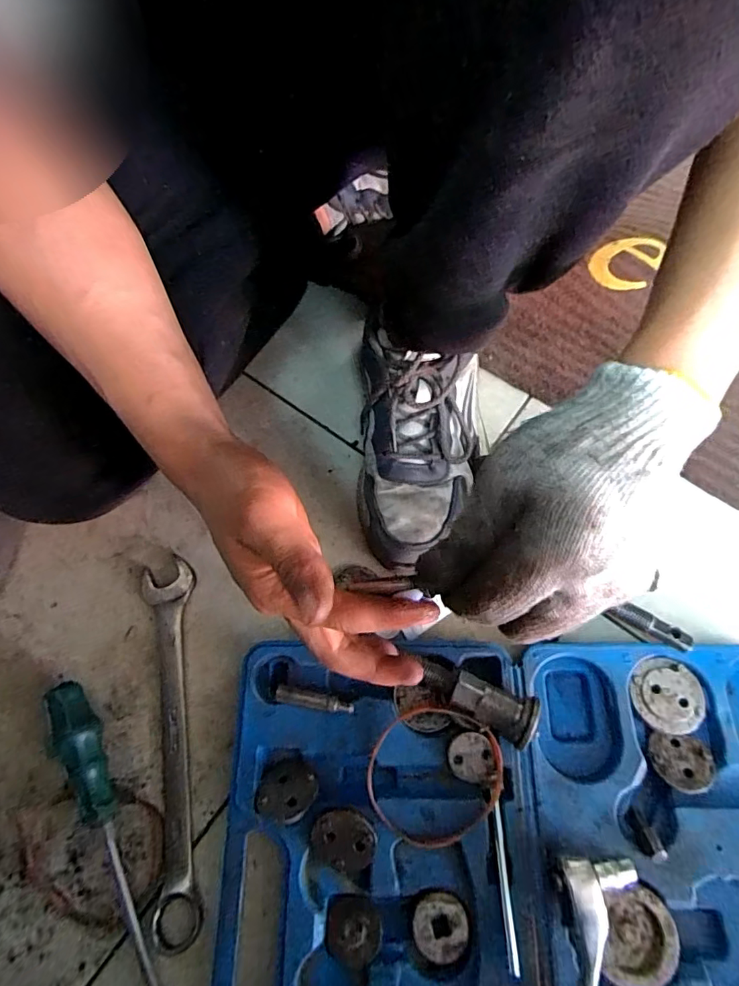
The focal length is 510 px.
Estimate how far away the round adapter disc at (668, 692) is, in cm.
35.8
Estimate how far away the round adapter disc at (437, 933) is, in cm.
31.0
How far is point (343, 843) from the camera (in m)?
0.31
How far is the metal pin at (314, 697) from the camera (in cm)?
35.1
